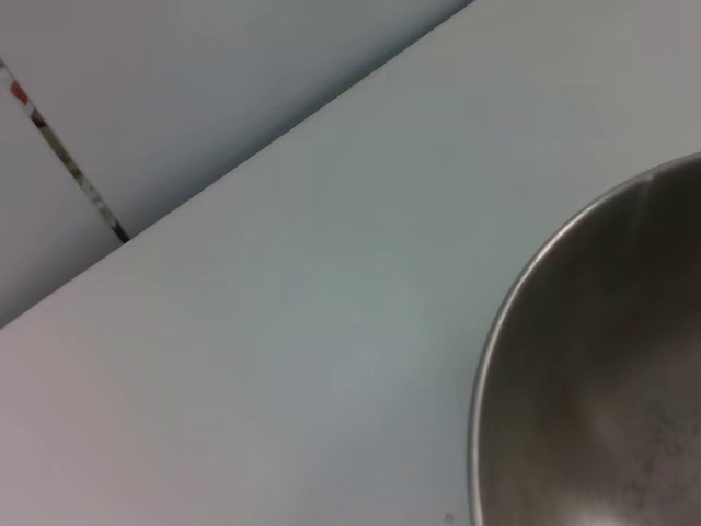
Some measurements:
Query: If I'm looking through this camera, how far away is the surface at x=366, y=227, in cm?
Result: Looks like 32.2 centimeters.
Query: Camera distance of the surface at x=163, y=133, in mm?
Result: It's 325 millimeters away.
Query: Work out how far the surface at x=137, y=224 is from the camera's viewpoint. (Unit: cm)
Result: Roughly 35.4 centimeters.
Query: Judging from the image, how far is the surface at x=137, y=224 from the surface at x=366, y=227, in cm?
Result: I get 12.4 centimeters.
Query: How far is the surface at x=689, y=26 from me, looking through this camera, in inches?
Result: I'd say 14.2 inches.
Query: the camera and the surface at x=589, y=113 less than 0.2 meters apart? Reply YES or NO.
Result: NO.
